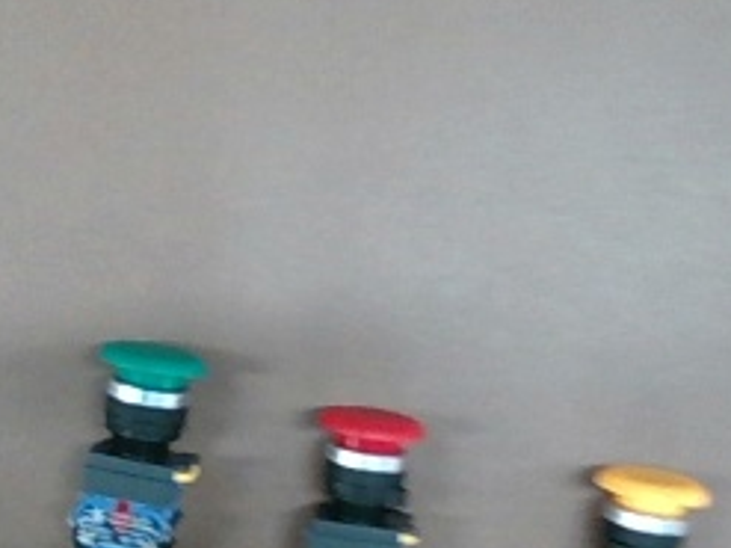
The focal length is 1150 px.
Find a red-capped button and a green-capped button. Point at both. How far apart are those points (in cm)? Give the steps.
Red-capped button: pixel (359, 428), depth ≈ 39.7 cm
Green-capped button: pixel (143, 362), depth ≈ 39.5 cm
Difference in the image plane ≈ 7.8 cm
Depth difference = 39.7 − 39.5 = 0.2 cm
Straight-line distance = √(difference in the image plane² + depth difference²) = √(7.8² + 0.2²) = 7.8 cm
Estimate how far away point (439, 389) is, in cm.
42.3
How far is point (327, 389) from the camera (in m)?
0.424
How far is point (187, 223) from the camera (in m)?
0.417
